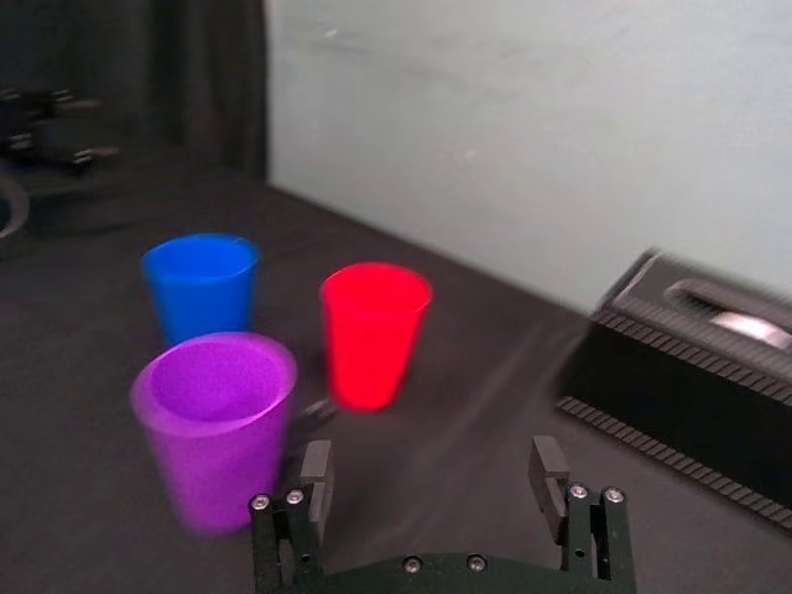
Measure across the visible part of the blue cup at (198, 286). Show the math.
Real size: about 6.0 cm
Endpoints: (153, 295), (254, 275)
Size in the image = sqrt((254 - 153)^2 + (295 - 275)^2) = 103 px
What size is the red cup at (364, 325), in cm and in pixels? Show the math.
Real size: about 9.8 cm
Endpoints: (336, 400), (387, 264)
Size in the image = sqrt((387 - 336)^2 + (400 - 264)^2) = 145 px
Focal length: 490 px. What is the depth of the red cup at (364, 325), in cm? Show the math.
Depth = focal length * real size / size in the image = 490 * 9.8 / 145 = 33.1 cm
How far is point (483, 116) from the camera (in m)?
0.77
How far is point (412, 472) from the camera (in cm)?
28.9
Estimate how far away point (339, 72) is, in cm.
88.2
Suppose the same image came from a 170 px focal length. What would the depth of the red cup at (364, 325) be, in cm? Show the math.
Depth = focal length * real size / size in the image = 170 * 9.8 / 145 = 11.5 cm
